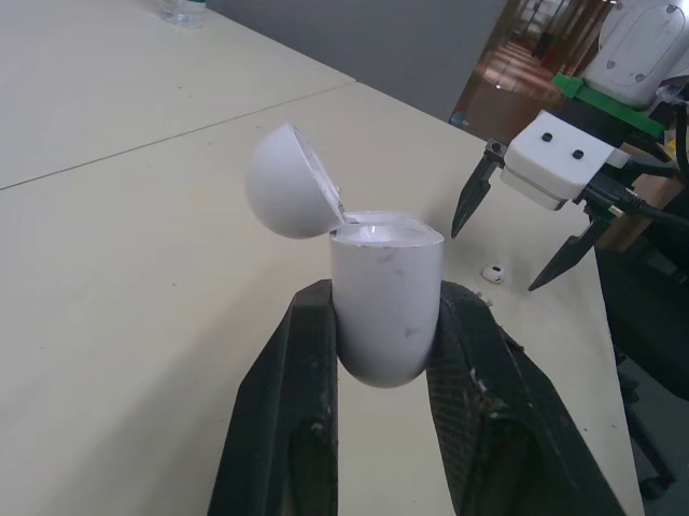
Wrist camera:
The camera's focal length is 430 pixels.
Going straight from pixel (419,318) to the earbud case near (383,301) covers 0.7 centimeters.
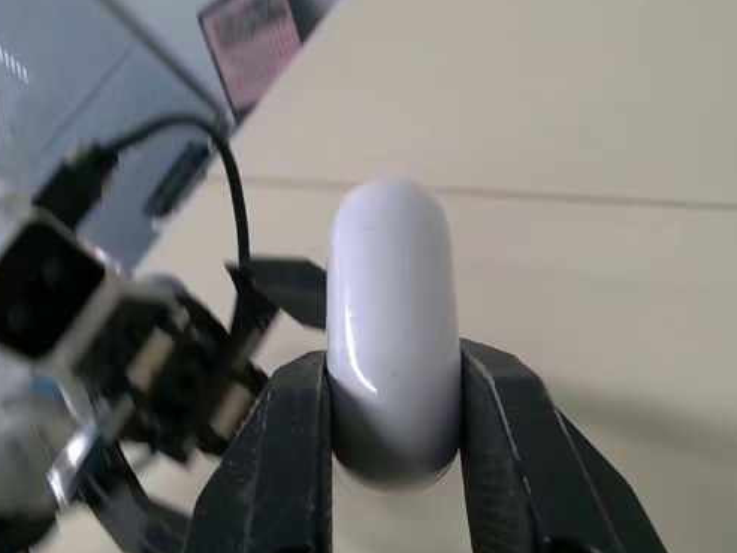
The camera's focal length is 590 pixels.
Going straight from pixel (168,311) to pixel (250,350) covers 3.4 centimeters.
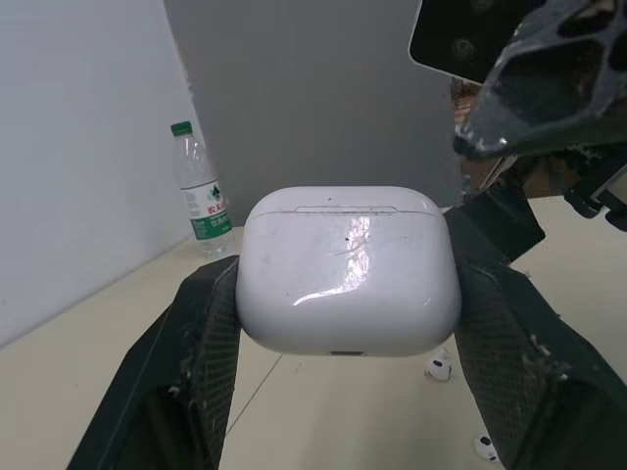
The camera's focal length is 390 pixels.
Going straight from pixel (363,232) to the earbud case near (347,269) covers 1.0 centimeters.
